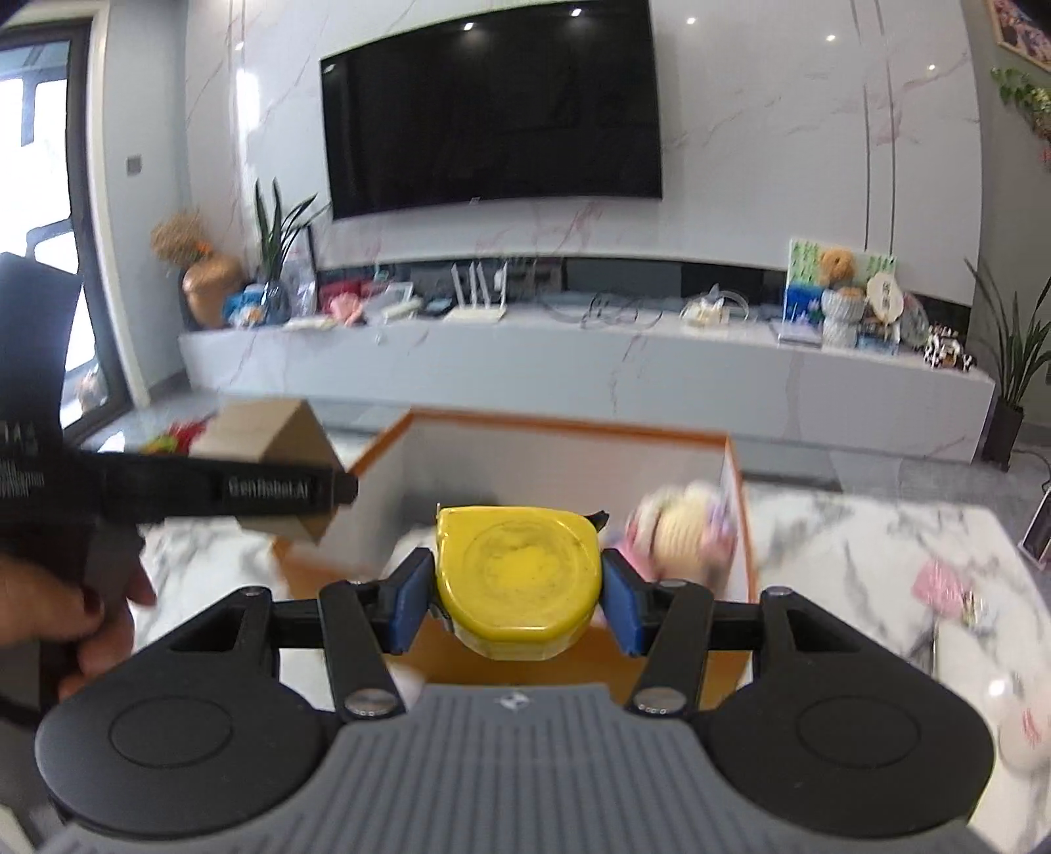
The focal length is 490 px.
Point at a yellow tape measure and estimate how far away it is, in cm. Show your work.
Position in the image: (519, 579)
Opposite edges: (436, 584), (601, 584)
Size in the image = 601 − 436 = 165 px
Actual size ≈ 4.2 cm
Depth = focal length × actual size / size in the image = 490 × 4.2 / 165 = 12.5 cm
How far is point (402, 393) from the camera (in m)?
1.729
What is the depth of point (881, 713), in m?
0.045
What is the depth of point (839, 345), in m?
1.243
